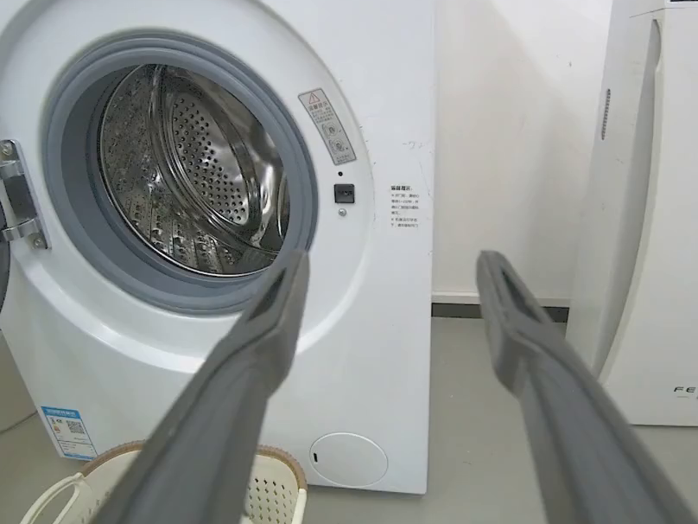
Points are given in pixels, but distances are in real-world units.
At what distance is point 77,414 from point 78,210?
0.33 m

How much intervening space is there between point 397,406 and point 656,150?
477 millimetres

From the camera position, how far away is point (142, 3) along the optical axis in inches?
16.80

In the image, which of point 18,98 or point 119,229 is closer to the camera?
point 18,98

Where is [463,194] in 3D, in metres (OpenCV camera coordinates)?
(0.262, -0.154, 0.945)

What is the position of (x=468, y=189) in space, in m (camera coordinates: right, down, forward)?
(0.272, -0.165, 0.938)

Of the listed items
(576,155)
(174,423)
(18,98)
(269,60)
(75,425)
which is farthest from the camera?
(576,155)

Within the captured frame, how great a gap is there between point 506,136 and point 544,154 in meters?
0.09

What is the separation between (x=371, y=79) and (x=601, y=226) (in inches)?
19.54

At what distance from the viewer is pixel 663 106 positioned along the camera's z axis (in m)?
0.48

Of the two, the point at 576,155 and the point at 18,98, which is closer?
the point at 18,98

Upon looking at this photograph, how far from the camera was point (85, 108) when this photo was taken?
1.669ft

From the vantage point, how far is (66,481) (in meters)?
0.54

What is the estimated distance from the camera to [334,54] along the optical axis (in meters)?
0.39

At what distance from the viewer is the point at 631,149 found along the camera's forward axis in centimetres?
55.1

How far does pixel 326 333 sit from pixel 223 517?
468 mm

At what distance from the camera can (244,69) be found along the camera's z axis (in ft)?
1.43

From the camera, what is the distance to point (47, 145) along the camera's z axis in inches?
20.22

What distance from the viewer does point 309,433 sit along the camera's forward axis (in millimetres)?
609

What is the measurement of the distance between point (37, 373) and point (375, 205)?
0.58 m

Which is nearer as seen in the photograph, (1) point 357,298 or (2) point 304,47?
(2) point 304,47

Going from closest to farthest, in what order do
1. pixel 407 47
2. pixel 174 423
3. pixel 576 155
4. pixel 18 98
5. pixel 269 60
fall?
pixel 174 423 → pixel 407 47 → pixel 269 60 → pixel 18 98 → pixel 576 155

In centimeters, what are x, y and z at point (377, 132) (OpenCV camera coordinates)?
(2.8, -12.9, 41.4)
